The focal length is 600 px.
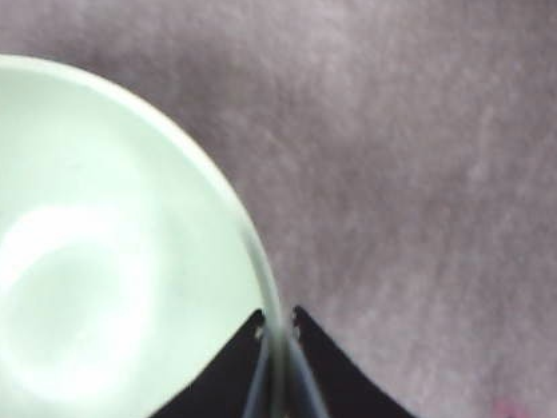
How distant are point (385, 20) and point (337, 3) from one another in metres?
0.016

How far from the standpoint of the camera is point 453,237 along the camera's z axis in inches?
6.95

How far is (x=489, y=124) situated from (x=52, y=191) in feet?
0.416

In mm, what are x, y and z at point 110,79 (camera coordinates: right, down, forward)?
(-54, -41, 193)

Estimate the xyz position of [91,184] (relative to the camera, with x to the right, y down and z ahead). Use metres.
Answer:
(-0.051, -0.007, 0.164)

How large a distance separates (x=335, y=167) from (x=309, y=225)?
1.9cm

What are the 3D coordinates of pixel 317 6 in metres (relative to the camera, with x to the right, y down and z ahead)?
(0.012, -0.064, 0.189)

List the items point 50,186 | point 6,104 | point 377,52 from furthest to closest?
point 377,52 > point 50,186 > point 6,104

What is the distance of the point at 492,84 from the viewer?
18.0 centimetres

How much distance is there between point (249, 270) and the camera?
0.473 feet

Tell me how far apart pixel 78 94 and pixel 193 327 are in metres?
0.067

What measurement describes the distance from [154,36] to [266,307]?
0.362 feet

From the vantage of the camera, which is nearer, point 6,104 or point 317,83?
point 6,104

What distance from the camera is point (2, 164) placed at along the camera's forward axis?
0.522ft

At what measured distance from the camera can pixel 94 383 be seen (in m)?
0.170

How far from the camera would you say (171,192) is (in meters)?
0.157

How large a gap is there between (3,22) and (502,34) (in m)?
0.159

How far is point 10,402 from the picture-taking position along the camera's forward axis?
168 millimetres

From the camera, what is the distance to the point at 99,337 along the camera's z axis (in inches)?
6.76

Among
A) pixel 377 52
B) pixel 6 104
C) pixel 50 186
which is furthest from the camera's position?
pixel 377 52

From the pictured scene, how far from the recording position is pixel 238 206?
12.6 centimetres

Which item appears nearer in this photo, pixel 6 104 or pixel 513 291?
pixel 6 104
